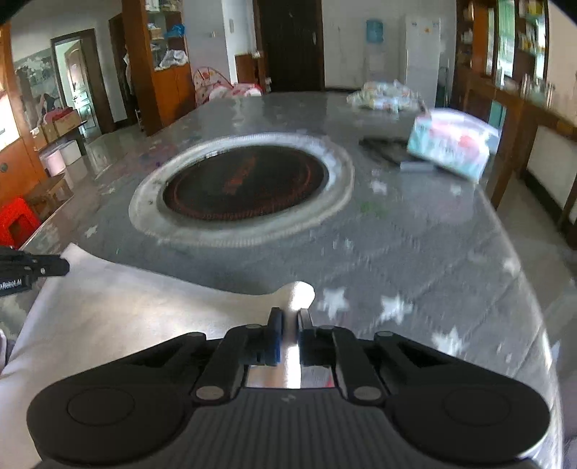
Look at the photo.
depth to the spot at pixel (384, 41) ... 2830 mm
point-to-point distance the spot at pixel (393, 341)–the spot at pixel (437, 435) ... 43 mm
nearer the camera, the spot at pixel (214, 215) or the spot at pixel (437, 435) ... The spot at pixel (437, 435)
